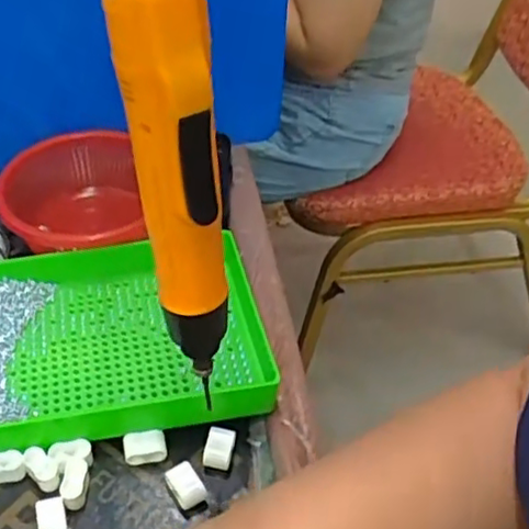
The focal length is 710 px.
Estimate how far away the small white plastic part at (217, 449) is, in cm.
44.1
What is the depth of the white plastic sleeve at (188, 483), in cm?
42.2
